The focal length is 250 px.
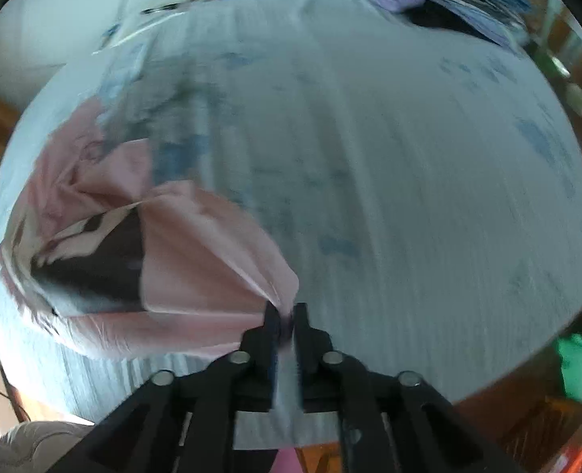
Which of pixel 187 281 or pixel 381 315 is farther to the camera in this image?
pixel 381 315

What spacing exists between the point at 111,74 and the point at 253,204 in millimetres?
330

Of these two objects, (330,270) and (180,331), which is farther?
(330,270)

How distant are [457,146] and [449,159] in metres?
0.018

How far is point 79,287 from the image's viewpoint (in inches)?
3.73

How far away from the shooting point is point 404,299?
0.471 ft

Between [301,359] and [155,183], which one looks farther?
[155,183]

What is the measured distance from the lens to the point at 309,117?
0.571 ft

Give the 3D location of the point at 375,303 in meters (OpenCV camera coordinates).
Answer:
(0.053, 0.042, 0.145)

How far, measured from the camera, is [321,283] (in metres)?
0.152

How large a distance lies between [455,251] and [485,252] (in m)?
0.029

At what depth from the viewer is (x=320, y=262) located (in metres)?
0.154

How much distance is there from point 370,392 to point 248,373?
0.039 metres

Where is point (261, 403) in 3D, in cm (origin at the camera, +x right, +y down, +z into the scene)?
(-0.9, 5.2, 6.4)

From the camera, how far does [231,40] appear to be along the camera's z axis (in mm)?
205

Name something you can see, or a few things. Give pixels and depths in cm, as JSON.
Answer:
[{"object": "bedsheet", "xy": [404, 175], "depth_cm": 15.7}]

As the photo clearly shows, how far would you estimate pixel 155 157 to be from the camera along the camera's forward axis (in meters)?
0.187

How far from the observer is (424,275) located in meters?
0.144
